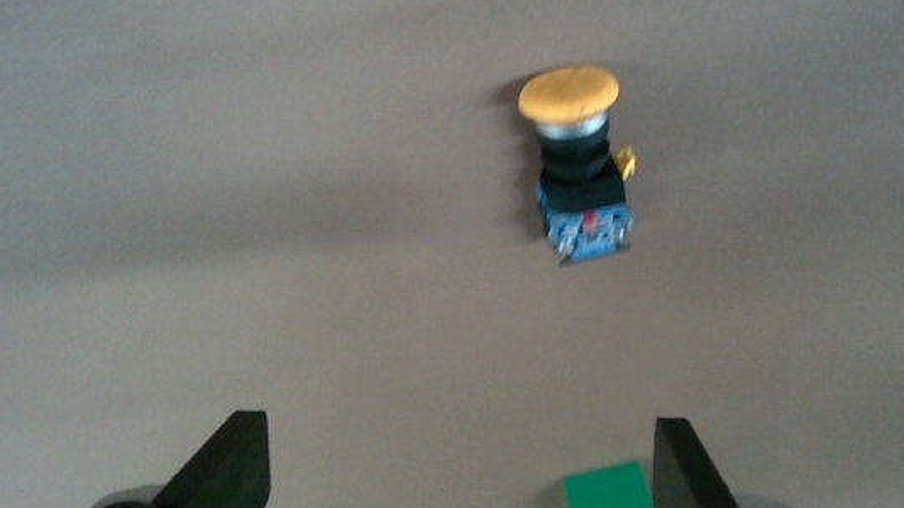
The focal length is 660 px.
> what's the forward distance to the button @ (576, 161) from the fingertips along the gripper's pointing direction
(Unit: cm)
About 10.5 centimetres
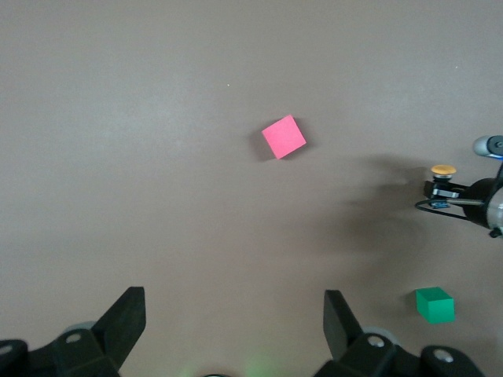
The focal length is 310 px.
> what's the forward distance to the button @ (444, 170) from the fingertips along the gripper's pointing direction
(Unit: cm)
About 31.3 centimetres
